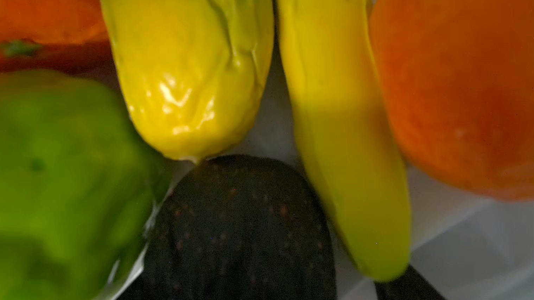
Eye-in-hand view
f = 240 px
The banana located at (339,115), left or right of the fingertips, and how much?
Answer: right by 1.9 centimeters
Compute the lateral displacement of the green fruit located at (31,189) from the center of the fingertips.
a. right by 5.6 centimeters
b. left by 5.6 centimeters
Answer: b
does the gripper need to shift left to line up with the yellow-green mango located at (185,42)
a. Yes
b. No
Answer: a
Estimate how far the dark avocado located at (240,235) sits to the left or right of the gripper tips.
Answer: left by 0.8 centimeters
